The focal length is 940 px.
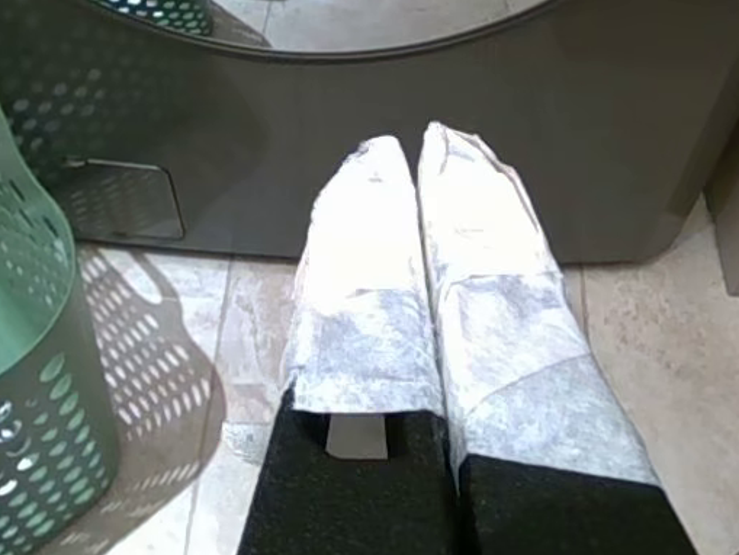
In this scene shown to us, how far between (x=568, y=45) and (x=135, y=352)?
0.46 meters

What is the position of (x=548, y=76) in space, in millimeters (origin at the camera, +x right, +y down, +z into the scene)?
(126, -143, 660)

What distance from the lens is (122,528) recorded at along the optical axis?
2.521ft

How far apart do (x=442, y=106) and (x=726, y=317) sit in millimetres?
361

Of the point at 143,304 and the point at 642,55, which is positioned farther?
the point at 143,304

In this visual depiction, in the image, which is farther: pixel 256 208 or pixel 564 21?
pixel 256 208

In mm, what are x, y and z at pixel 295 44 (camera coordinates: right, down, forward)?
(-49, -157, 622)

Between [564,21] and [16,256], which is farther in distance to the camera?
[16,256]

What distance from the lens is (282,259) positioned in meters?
0.89

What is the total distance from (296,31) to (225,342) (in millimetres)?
341

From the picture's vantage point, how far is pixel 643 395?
0.83 m

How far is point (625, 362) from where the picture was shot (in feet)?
2.78

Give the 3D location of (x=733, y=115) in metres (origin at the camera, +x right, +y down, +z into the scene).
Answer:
(0.280, -0.126, 0.726)

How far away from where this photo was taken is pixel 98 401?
65.6cm

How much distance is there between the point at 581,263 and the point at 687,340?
0.373 feet

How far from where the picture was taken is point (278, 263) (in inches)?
35.42

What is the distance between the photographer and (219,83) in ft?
2.23

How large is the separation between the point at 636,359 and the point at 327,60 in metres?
0.40

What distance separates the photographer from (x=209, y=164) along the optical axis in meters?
0.76

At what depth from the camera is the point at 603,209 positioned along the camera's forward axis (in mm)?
802

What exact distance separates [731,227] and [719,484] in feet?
0.76
